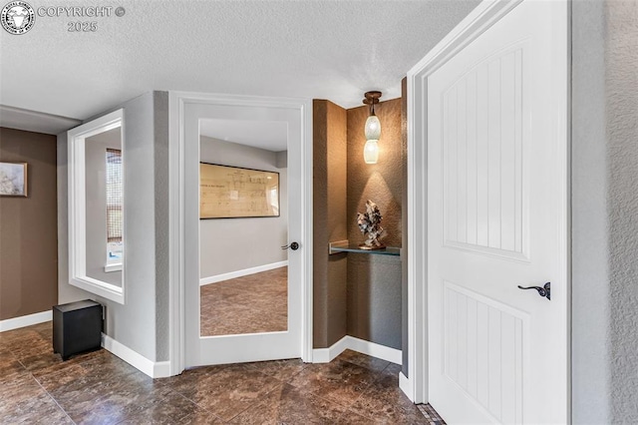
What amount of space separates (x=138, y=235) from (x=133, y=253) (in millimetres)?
163

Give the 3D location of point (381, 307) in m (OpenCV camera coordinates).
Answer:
(0.50, 0.77, 2.69)

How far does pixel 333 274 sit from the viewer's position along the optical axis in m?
2.68

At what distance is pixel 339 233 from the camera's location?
2760 millimetres

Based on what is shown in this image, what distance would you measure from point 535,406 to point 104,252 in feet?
11.7

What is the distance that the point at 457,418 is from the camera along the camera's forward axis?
1746 mm

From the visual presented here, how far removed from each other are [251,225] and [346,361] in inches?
51.4

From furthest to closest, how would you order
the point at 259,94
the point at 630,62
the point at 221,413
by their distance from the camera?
the point at 259,94, the point at 221,413, the point at 630,62

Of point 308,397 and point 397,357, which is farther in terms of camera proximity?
point 397,357

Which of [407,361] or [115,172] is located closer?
[407,361]

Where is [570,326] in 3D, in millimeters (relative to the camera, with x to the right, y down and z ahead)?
(848, 384, 1119)

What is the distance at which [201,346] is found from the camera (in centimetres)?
254

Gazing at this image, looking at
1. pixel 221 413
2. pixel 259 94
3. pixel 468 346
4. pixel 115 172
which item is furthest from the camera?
pixel 115 172

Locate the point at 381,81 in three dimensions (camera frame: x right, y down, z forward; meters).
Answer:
(0.41, -0.87, 2.21)

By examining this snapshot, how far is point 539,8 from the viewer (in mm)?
1222

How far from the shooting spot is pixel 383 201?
265 cm

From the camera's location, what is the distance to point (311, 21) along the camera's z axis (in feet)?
4.97

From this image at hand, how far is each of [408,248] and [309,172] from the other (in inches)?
37.9

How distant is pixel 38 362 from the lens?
264 cm

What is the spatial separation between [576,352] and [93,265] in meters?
3.79

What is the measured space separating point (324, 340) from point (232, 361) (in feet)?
2.39

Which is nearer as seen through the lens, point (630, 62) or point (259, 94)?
point (630, 62)

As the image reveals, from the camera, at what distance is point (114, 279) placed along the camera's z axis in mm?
3023
